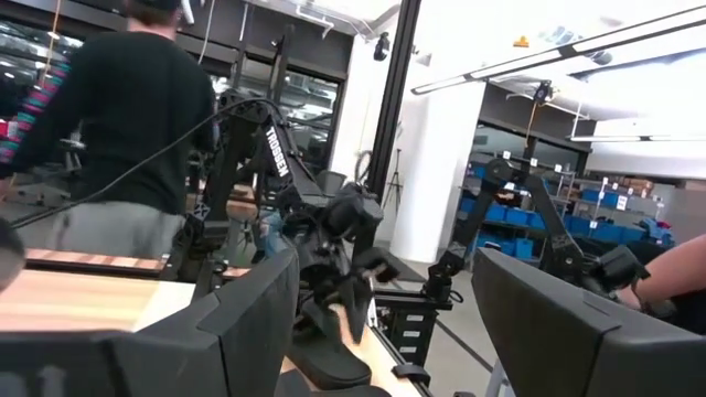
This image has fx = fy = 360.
Question: Report the point-to-point distance between the surface at 249,331 and the surface at 353,364.
Answer: 514 millimeters

Question: The surface at 249,315 nearer to the lens than the surface at 353,364? Yes or no?
Answer: yes

Question: Compute the depth of the surface at 456,130 in camera coordinates.
Answer: 4670 millimeters

Question: Judge whether the surface at 345,251 lies more than 300 millimeters away from the camera. Yes or no?
Answer: yes

Question: Tell me the distance from the viewpoint to the surface at 321,51.
Answer: 5166 millimeters

